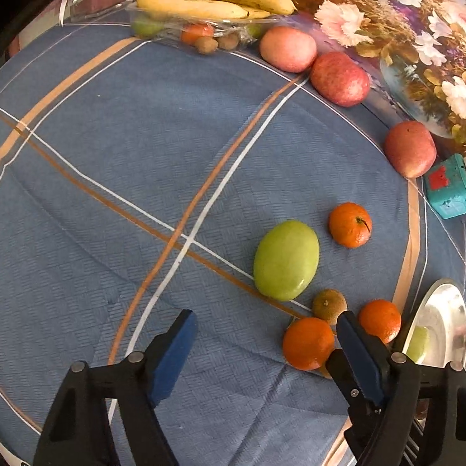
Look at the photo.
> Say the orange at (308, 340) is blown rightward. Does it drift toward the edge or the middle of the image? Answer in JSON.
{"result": "the edge"}
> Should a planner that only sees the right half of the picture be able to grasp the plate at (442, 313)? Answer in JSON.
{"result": "yes"}
